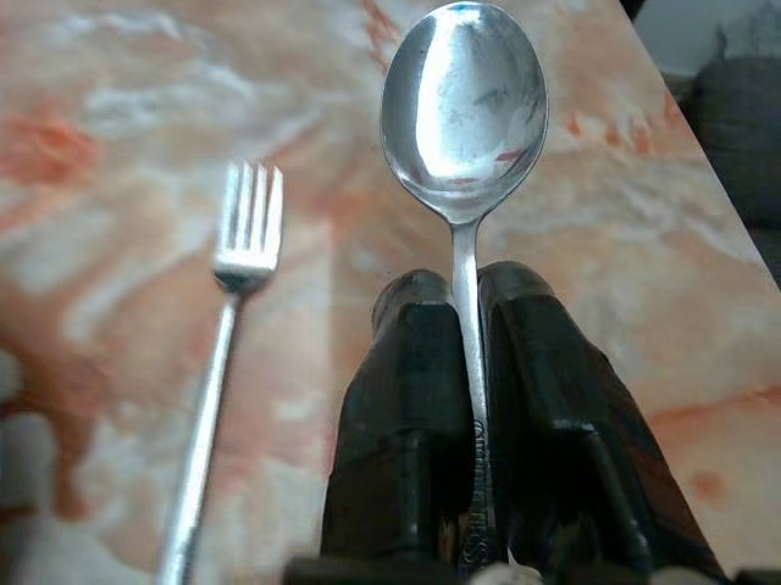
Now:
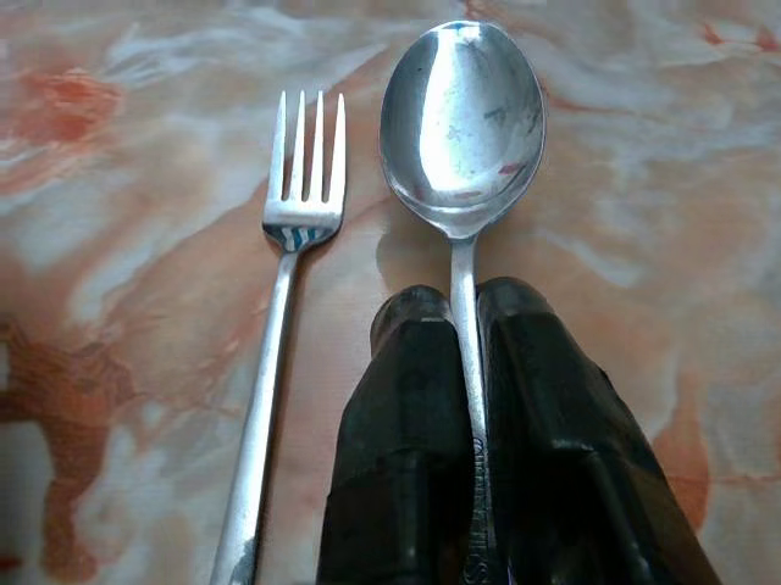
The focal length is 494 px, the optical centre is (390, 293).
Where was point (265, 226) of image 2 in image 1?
[214, 271]
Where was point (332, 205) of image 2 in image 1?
[268, 257]
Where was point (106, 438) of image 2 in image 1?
[94, 425]
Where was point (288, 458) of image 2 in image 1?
[225, 442]
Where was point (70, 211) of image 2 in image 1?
[58, 247]
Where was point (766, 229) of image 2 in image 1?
[578, 289]
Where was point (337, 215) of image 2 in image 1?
[270, 263]
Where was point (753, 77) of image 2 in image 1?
[597, 164]
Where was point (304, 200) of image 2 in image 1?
[246, 250]
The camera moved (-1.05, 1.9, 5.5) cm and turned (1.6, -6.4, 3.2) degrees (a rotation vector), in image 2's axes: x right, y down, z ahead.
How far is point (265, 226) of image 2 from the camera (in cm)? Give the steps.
Same point in image 1: (214, 271)
Lens distortion: small
Without the rotation = (214, 271) rotated by (-1.6, 6.4, -3.2) degrees = (274, 293)
Parallax in y = 293 − 226 = 67 px
Pixels from centre = 293 − 293 = 0 px
Depth = (focal length × move down − pixels from centre × move ahead) / parallax = (494 × 1.9 − 0 × 5.5) / 67 = (938.6 − 0) / 67 = 938.6 / 67 = 14.0 cm
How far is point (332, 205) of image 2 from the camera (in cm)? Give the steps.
Same point in image 1: (268, 257)
Lens distortion: small
Without the rotation = (268, 257) rotated by (-1.6, 6.4, -3.2) degrees = (324, 277)
Parallax in y = 277 − 205 = 72 px
Pixels from centre = 277 − 293 = -16 px
Depth = (focal length × move down − pixels from centre × move ahead) / parallax = (494 × 1.9 − (-16) × 5.5) / 72 = (938.6 − (-88)) / 72 = 1026.6 / 72 = 14.3 cm
